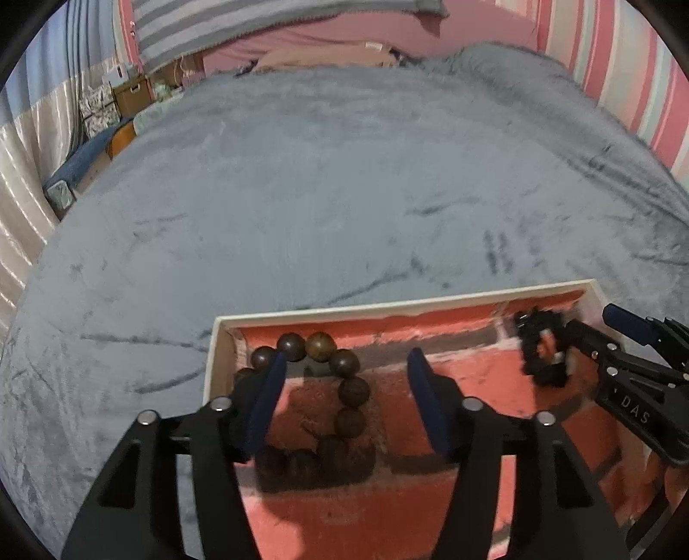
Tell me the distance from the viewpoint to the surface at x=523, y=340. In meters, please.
0.174m.

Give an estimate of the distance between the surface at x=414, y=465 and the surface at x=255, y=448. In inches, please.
4.7in.

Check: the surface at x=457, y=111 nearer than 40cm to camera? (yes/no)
No.

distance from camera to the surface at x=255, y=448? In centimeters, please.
6.2cm.

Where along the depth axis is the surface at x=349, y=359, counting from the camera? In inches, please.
6.4in.

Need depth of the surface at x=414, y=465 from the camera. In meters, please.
0.134m.

